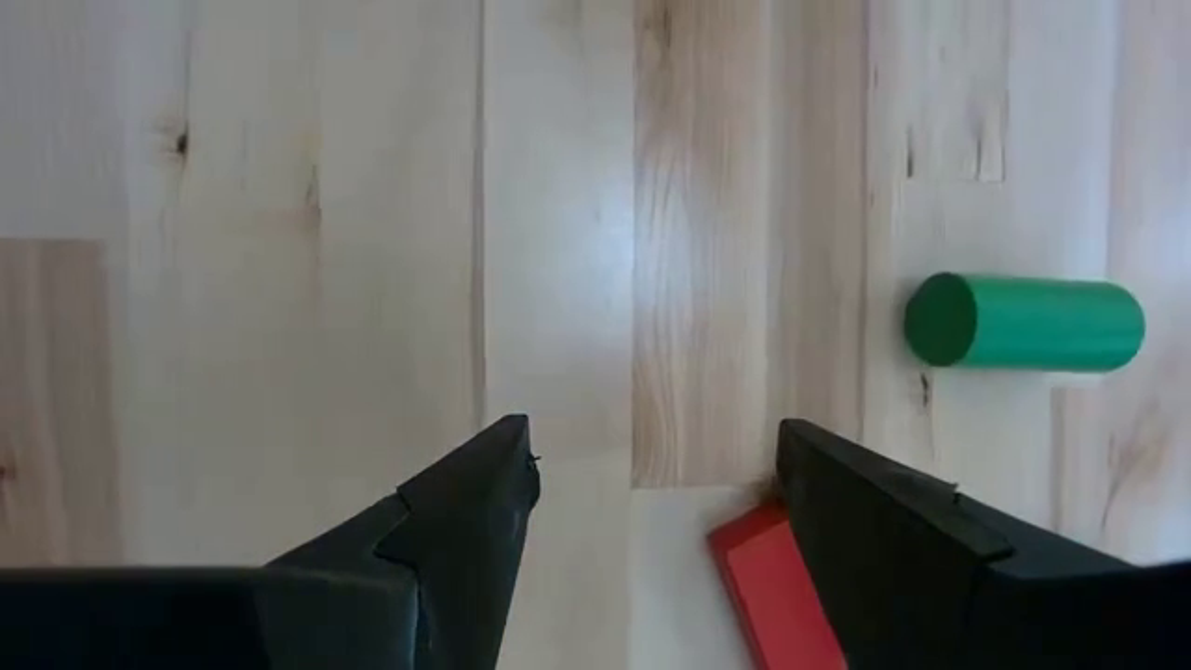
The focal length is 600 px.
The width of the green cylinder is 0.028 m.
The camera's distance to the green cylinder comes out to 0.176 m.
